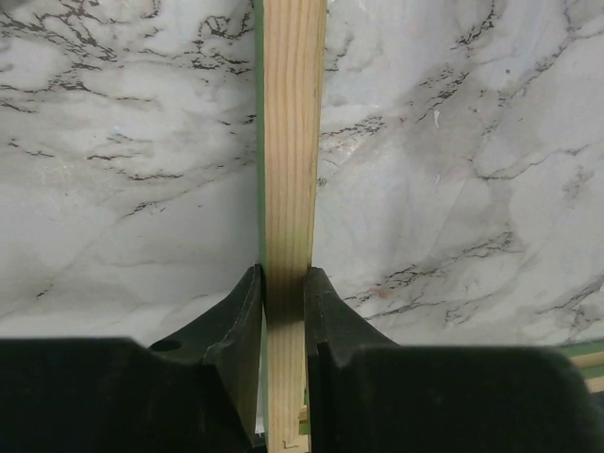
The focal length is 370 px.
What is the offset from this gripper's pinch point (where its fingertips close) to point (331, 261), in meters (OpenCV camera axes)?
(0.018, -0.005, 0.013)

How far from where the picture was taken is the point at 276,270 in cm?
13.6

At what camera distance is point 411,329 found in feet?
0.642

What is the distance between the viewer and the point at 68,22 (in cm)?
10.3

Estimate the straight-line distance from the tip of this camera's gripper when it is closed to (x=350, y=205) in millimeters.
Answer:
39

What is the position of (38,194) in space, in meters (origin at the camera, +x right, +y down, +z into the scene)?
(-0.089, -0.012, 0.123)

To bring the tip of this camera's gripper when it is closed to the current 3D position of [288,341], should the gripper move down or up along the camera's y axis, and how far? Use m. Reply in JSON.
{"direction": "down", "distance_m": 0.027}

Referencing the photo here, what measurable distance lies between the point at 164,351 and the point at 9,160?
0.309 ft

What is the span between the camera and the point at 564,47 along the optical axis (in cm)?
13.9

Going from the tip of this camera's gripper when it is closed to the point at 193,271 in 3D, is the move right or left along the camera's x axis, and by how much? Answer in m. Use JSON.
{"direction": "left", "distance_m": 0.038}

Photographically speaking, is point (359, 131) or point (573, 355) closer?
point (359, 131)

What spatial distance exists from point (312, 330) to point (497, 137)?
0.120m

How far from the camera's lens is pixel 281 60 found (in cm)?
11.0

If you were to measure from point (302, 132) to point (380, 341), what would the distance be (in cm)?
7.1

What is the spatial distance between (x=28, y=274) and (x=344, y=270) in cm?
12.4

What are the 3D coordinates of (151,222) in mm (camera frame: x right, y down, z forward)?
(-56, -3, 136)

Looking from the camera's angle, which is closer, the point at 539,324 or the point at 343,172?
the point at 343,172

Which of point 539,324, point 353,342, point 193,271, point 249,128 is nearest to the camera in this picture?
point 353,342

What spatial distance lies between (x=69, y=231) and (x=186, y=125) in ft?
0.189

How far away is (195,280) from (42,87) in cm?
8.4

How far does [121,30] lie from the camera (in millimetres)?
106

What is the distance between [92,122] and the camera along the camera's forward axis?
11.6 cm

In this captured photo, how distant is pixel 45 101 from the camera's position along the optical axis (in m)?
0.111

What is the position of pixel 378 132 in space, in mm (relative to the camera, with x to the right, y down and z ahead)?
(28, -37, 139)

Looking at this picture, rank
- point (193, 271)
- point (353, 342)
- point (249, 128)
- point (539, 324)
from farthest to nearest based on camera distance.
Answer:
1. point (539, 324)
2. point (193, 271)
3. point (249, 128)
4. point (353, 342)

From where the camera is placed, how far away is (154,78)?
4.49 inches

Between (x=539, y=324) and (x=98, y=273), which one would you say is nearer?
(x=98, y=273)
